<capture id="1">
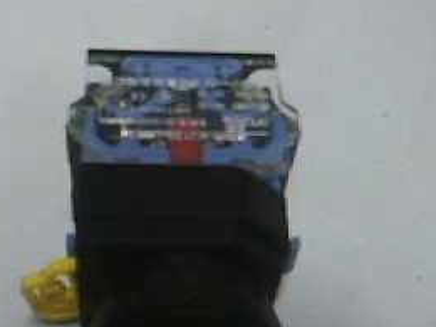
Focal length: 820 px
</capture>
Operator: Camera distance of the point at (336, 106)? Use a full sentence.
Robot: The point at (336, 106) is at a depth of 0.173 m.
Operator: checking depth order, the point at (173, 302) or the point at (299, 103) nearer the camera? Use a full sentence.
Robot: When the point at (173, 302) and the point at (299, 103) are compared by distance to the camera, the closer is the point at (173, 302).
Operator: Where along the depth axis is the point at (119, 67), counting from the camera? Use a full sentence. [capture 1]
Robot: The point at (119, 67) sits 0.136 m from the camera.
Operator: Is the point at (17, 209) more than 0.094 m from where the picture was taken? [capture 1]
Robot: yes
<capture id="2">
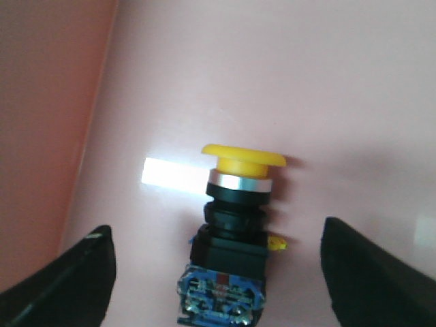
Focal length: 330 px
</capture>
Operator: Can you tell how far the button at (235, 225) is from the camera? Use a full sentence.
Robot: From where the picture was taken, the button at (235, 225) is about 0.148 m away.
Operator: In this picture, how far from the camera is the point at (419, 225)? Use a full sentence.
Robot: From where the picture was taken, the point at (419, 225) is about 0.168 m away.
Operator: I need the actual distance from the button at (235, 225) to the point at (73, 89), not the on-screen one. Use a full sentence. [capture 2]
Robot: In the real scene, the button at (235, 225) and the point at (73, 89) are separated by 0.105 m, point to point.
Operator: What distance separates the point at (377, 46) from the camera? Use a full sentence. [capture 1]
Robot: The camera is separated from the point at (377, 46) by 0.184 m.
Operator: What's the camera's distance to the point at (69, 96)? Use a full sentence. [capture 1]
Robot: The point at (69, 96) appears at a camera distance of 0.167 m.
